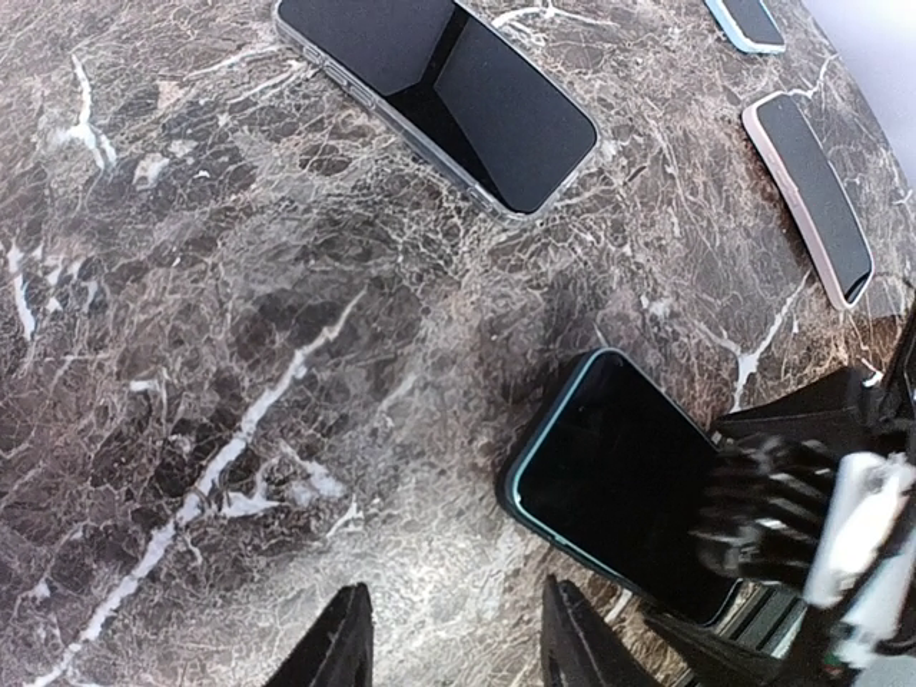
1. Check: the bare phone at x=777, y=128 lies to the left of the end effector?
No
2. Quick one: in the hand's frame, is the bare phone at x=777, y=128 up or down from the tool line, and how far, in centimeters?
11.6cm up.
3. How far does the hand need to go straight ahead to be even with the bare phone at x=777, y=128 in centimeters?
About 22.2cm.
